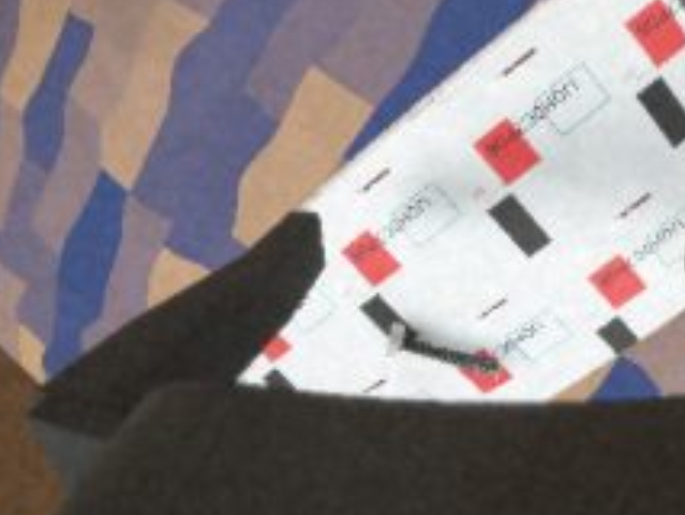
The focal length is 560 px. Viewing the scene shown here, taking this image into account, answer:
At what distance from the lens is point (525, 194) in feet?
0.51

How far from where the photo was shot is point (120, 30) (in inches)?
9.69

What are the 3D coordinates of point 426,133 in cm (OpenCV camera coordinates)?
(2.3, -3.5, 15.5)

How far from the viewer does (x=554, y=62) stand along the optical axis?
0.14 metres

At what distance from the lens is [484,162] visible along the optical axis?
15.4cm

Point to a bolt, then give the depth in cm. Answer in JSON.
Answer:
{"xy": [438, 352], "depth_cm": 17.8}

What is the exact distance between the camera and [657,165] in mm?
140

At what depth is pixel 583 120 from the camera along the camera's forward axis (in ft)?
0.46

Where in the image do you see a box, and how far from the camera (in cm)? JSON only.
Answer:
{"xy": [535, 204], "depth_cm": 15.5}

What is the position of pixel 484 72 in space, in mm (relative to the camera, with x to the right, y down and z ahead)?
(38, -50, 143)

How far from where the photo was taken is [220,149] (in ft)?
0.84

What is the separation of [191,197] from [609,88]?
20.1 centimetres

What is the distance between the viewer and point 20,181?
0.31 metres
